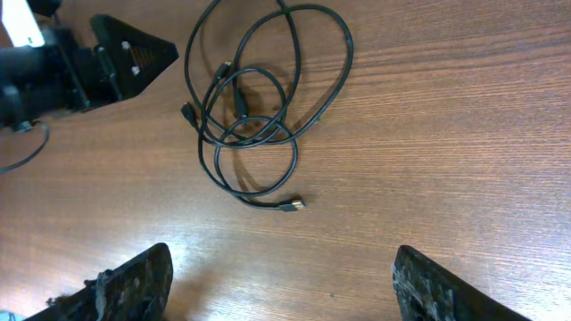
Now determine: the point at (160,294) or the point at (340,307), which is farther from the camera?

point at (340,307)

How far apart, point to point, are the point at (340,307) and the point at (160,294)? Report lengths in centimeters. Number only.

28.0

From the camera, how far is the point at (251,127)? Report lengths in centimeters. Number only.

37.2

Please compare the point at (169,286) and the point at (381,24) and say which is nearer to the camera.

point at (169,286)

